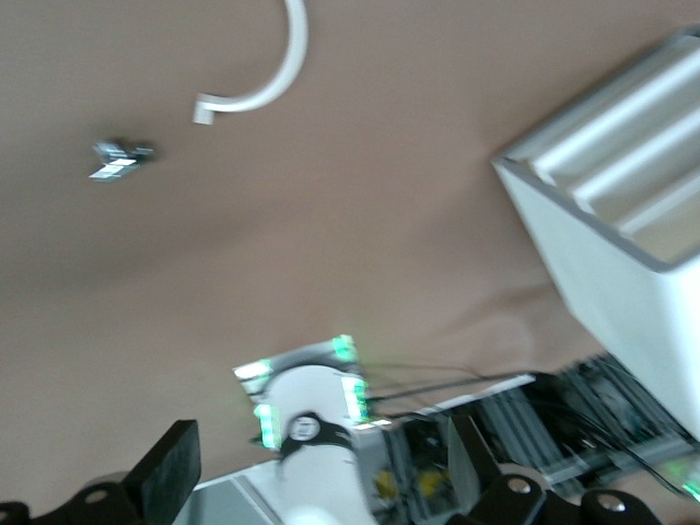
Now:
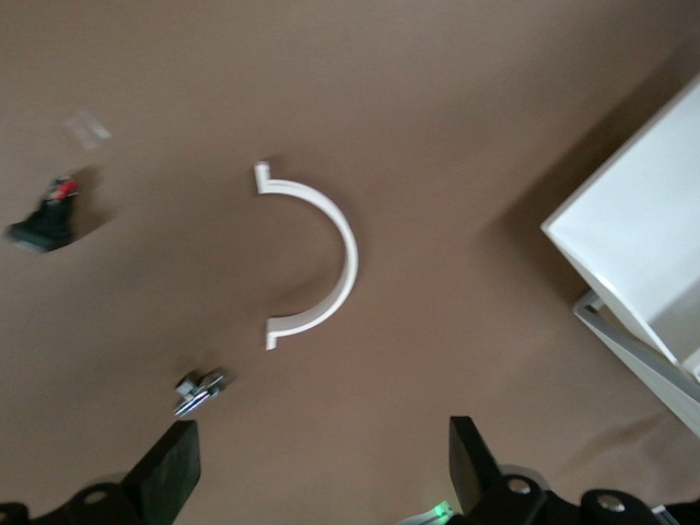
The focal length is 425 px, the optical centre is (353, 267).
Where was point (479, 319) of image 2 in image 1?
[408, 149]
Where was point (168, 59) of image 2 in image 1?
out of view
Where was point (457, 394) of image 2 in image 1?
[375, 224]
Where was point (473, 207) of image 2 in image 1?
[422, 22]
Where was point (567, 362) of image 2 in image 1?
[478, 216]
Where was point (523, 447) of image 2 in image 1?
[424, 294]
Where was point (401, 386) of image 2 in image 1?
[324, 203]
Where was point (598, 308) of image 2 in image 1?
[518, 160]
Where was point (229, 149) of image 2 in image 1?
out of view
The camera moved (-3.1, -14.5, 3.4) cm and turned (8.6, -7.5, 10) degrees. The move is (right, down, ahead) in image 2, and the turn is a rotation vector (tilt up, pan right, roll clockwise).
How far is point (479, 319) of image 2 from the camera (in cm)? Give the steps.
In image 1: (408, 149)
Lens distortion: small
Without the rotation = (408, 149) rotated by (-8.6, 7.5, -10) degrees = (447, 201)
Shift in y = 201 - 319 = -118 px
Pixels from centre = 201 - 267 = -66 px
Depth = (focal length * move down - pixels from centre * move ahead) / shift = (425 * (-14.5) - (-66) * 3.4) / (-118) = (-6162.5 - (-224.4)) / (-118) = -5938.1 / (-118) = 50.3 cm
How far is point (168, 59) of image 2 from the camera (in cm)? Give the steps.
In image 1: out of view, so can't triangulate
Depth by eye ≈ 35.0 cm
